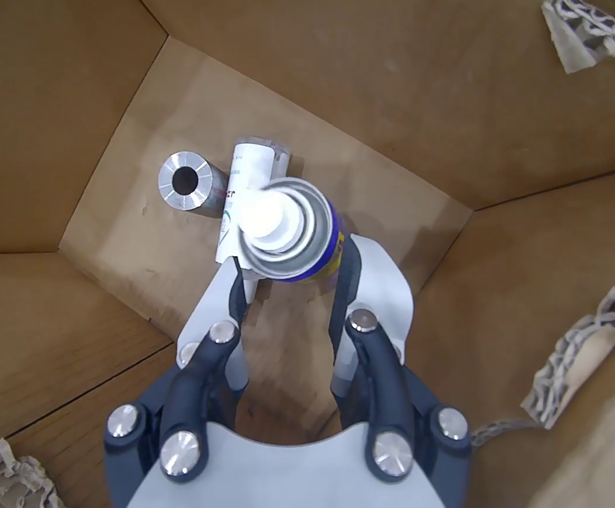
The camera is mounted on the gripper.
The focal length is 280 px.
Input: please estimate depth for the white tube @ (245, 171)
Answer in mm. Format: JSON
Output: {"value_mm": 182}
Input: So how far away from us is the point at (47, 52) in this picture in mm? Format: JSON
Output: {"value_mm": 157}
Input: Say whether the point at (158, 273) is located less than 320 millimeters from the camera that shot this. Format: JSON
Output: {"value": true}
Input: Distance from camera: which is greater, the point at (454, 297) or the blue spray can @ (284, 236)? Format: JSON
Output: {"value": "point at (454, 297)"}
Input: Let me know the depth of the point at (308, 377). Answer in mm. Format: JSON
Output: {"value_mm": 224}
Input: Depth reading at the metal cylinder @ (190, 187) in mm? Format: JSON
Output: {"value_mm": 191}
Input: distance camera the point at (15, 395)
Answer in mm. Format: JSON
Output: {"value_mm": 127}
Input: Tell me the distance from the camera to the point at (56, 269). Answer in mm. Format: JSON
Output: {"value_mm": 223}
